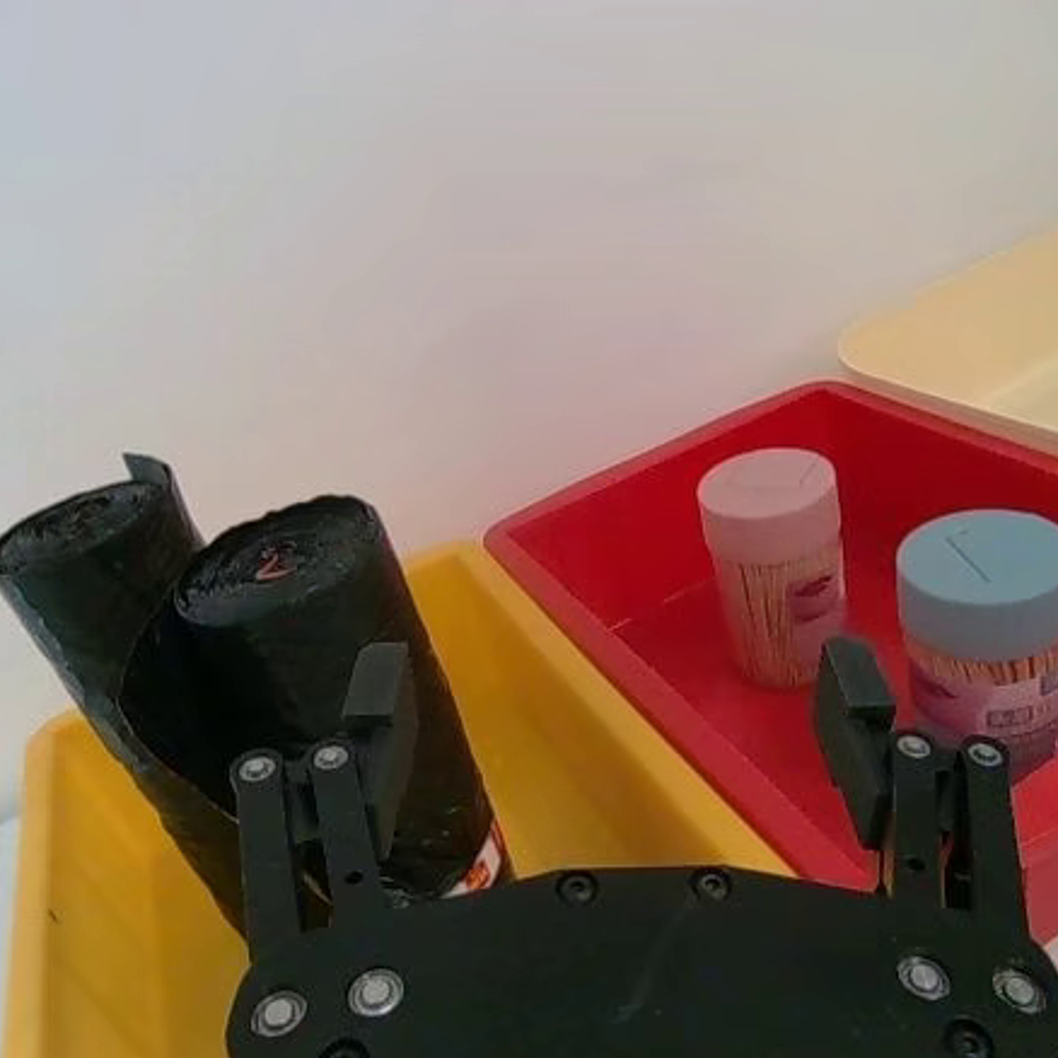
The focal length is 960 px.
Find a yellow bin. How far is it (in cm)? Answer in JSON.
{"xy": [126, 960], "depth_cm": 28.0}
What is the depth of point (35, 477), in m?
0.35
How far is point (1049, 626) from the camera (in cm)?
26.4
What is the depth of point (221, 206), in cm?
35.1
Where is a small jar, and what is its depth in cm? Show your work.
Pixel: (769, 501)
Endpoints: (761, 450), (795, 684)
Apparent size = √((795 - 761)² + (684 - 450)²) = 236 px
Actual size ≈ 9.0 cm
Depth = focal length · actual size / apparent size = 960 · 9.0 / 236 = 36.6 cm
